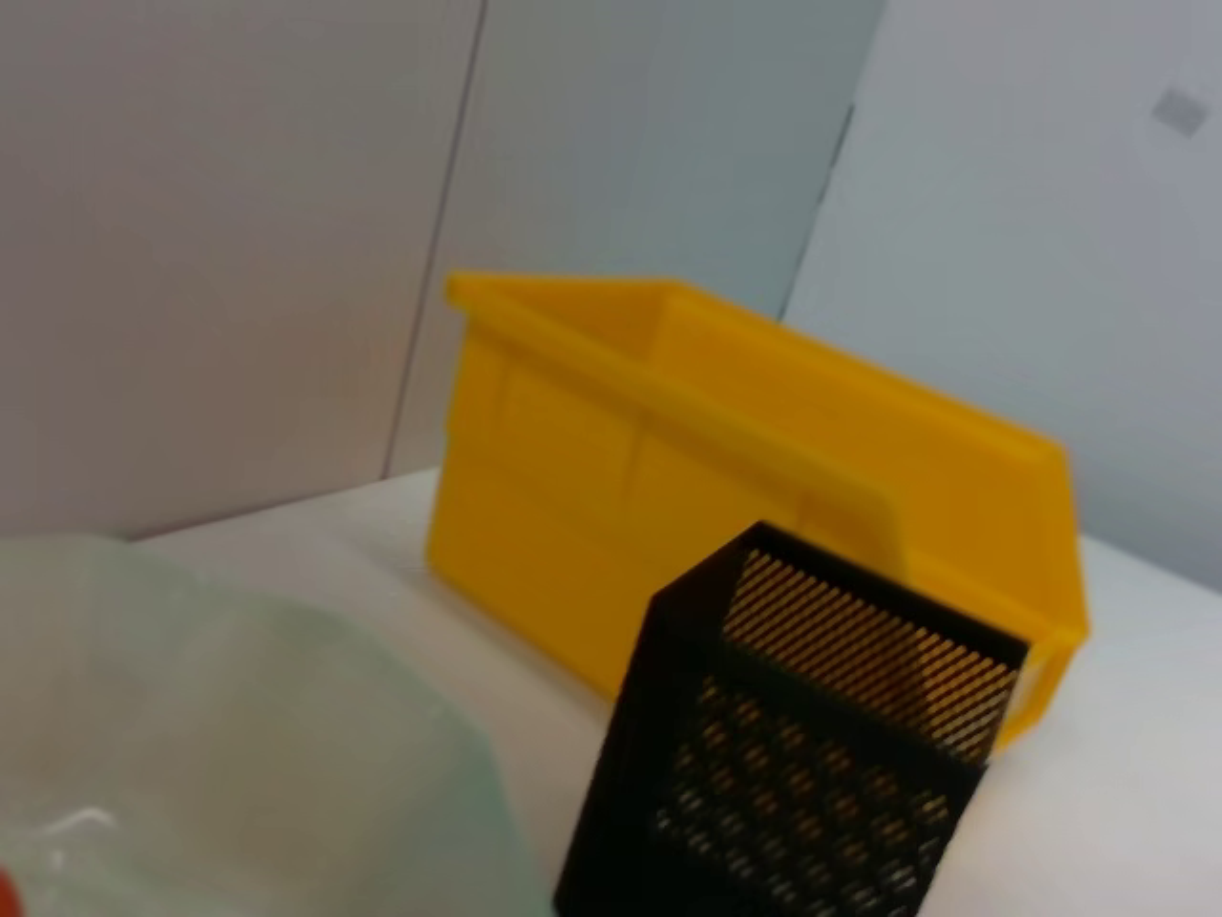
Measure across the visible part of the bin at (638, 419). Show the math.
Actual size ≈ 22.9 cm
Edge pixels: (445, 466), (1076, 541)
Size in pixels = √((1076 − 445)² + (541 − 466)²) = 635 px
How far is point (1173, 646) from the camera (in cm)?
60.7
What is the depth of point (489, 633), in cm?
43.2
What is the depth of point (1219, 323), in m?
0.767
